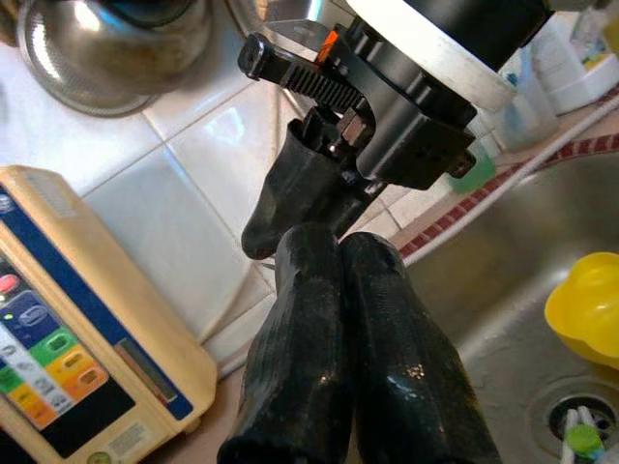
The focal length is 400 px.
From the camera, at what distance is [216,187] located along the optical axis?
0.512m

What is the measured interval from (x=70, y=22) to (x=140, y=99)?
0.119 m

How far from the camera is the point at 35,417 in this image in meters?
0.320

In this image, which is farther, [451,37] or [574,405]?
[574,405]

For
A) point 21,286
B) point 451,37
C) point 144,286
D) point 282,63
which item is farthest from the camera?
point 144,286

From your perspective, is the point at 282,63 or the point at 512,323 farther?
the point at 512,323

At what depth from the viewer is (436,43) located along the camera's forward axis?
10.0 centimetres

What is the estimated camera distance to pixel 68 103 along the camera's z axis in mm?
462

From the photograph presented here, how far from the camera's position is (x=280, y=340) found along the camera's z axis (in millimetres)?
61

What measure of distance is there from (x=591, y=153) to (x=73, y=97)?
588 mm

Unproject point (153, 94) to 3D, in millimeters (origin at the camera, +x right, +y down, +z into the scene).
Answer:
(-186, -158, 445)

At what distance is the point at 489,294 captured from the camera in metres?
0.463

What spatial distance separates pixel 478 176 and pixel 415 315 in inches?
18.96

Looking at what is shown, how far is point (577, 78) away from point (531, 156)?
135 millimetres

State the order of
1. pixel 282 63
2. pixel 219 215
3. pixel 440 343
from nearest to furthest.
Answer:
1. pixel 440 343
2. pixel 282 63
3. pixel 219 215

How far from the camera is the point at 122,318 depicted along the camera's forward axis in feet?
1.101

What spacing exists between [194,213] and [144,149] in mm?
103

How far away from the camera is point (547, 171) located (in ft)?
1.471

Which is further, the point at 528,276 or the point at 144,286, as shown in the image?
the point at 528,276

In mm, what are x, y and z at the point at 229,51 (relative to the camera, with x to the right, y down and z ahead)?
(-112, -239, 514)

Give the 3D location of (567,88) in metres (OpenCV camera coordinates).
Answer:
(0.345, -0.194, 0.523)

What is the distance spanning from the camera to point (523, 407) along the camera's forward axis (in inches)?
14.74

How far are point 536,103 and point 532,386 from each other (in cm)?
34.3
